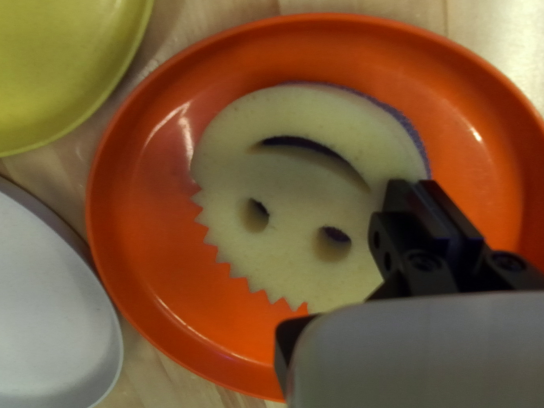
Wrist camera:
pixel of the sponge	306,171
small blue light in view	false
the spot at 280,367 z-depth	9.6 cm
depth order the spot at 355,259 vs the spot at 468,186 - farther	the spot at 468,186
